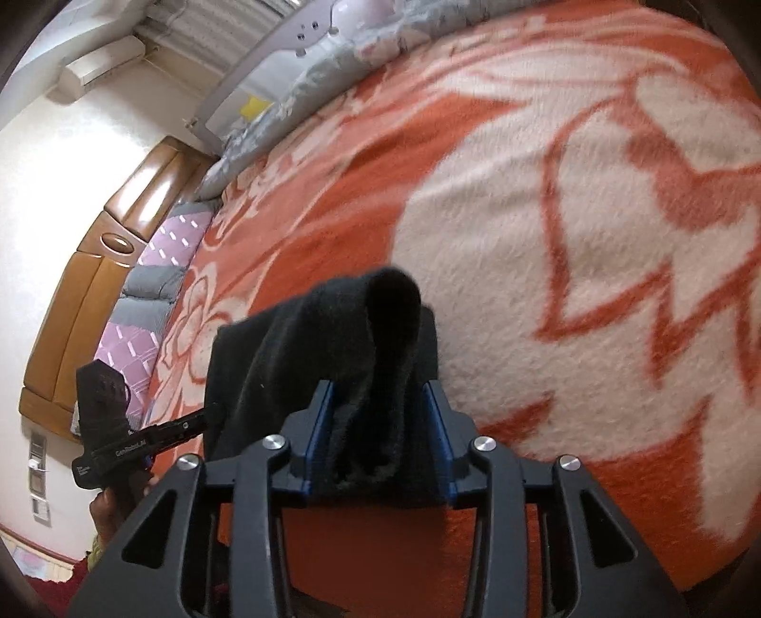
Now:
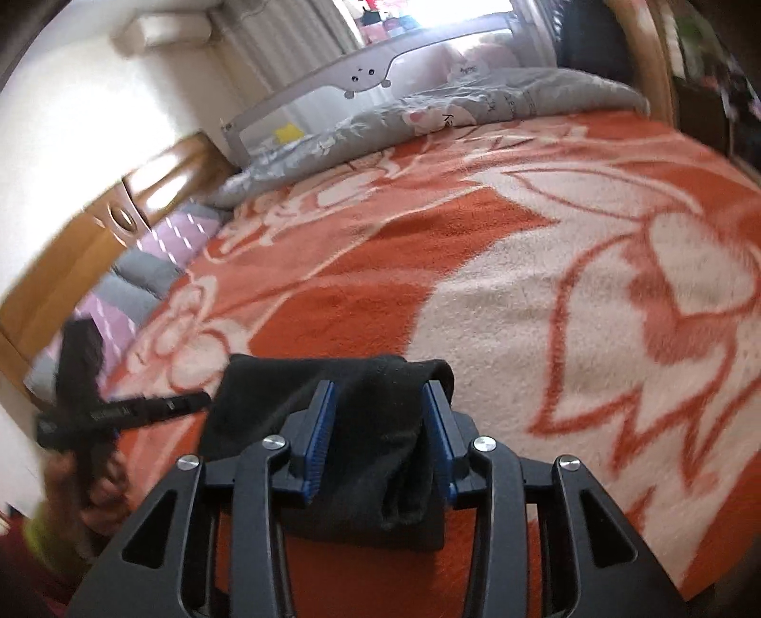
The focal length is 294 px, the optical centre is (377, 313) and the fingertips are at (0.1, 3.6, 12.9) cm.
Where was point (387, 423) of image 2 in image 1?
[340, 358]
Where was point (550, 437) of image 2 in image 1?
[564, 340]
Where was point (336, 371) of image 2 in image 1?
[286, 312]
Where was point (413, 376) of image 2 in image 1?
[351, 294]
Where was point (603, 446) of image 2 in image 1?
[635, 344]
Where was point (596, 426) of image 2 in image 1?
[622, 319]
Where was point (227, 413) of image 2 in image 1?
[219, 387]
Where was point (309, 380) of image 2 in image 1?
[267, 332]
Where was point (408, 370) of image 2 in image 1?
[347, 289]
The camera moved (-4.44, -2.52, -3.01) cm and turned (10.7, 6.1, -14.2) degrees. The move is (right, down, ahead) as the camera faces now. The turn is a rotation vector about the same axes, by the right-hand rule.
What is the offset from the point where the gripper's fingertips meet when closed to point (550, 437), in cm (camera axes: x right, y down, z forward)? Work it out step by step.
Match in image 1: (564, 340)
Lens distortion: too large to triangulate
Estimated depth: about 16.9 cm
Right of the camera: about 12.3 cm
Down from the camera: about 8.8 cm
Offset = (right, down, depth) - fingertips = (12.3, 8.8, 16.9) - (0.1, 3.6, 12.9) = (12.2, 5.2, 4.0) cm
Between the fingers? no
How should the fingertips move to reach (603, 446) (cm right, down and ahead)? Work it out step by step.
Match in image 1: (635, 344)
Lens distortion: too large to triangulate
Estimated depth: about 14.2 cm
Right of the camera: about 15.7 cm
Down from the camera: about 9.2 cm
Offset = (right, down, depth) - fingertips = (15.7, 9.2, 14.2) - (0.1, 3.6, 12.9) = (15.6, 5.6, 1.3) cm
Between the fingers? no
